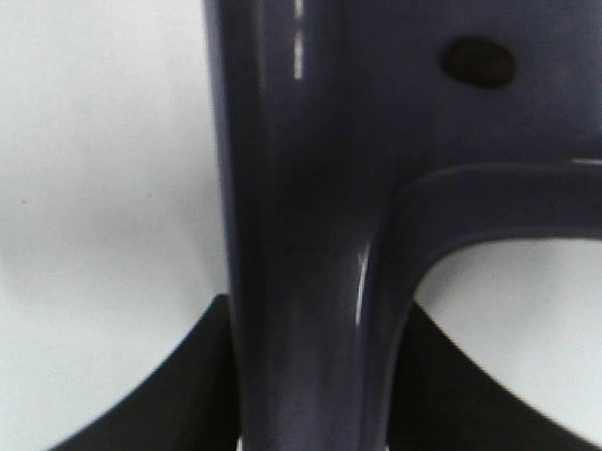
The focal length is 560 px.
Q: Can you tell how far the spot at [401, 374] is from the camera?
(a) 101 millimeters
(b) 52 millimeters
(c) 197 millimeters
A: (a)
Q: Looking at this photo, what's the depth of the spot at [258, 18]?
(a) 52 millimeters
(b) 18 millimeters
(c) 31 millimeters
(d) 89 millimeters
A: (d)
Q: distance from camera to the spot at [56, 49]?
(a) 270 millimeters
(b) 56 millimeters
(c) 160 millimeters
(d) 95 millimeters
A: (d)
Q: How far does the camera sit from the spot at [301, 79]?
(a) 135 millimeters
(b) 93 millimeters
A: (b)
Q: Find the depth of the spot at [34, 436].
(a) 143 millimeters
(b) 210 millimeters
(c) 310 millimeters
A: (a)
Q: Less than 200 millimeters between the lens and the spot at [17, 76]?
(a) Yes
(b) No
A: (a)
